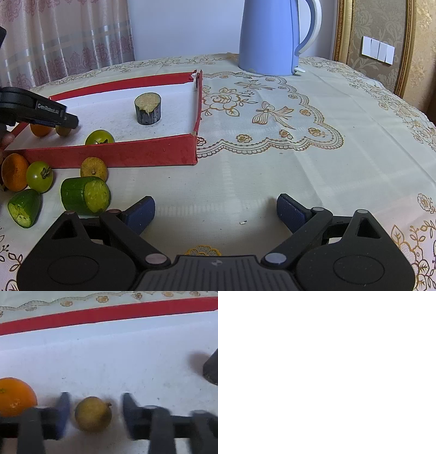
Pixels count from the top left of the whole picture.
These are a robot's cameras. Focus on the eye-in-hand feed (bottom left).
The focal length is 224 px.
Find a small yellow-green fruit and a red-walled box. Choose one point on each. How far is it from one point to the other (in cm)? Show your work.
Small yellow-green fruit: at (93, 414), depth ≈ 15.2 cm
Red-walled box: at (91, 317), depth ≈ 23.9 cm
Offset in the image plane ≈ 7.8 cm
Depth offset = 23.9 - 15.2 = 8.7 cm
Distance = √(offset in the image plane² + depth offset²) = √(7.8² + 8.7²) = 11.7 cm
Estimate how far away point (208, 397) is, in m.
0.183
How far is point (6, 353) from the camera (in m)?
0.233
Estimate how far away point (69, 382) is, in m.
0.201
